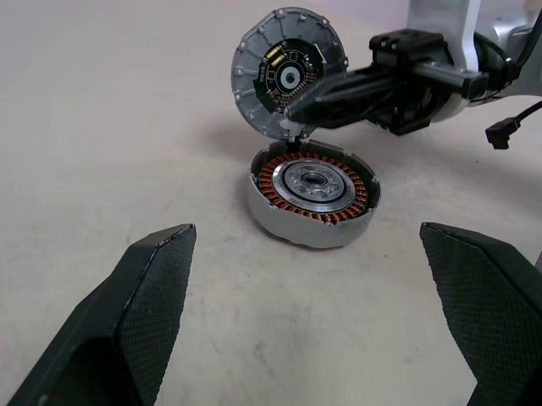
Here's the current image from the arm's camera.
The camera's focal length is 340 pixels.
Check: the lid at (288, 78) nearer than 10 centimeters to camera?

no

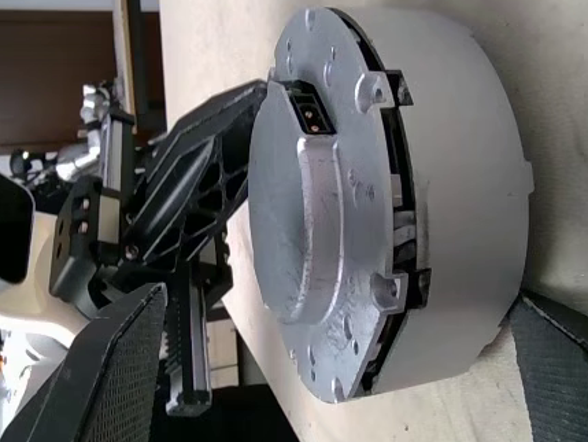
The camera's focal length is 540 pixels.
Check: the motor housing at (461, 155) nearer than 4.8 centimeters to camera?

no

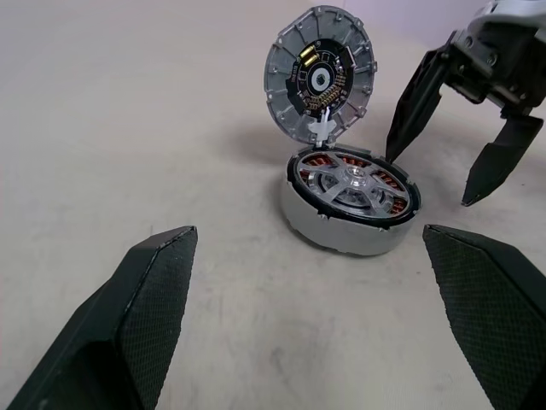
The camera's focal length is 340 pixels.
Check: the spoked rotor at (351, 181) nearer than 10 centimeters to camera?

no

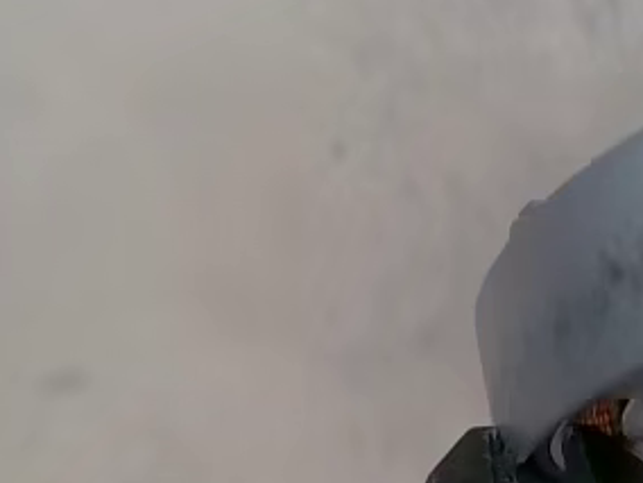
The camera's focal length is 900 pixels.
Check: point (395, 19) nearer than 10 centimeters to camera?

no

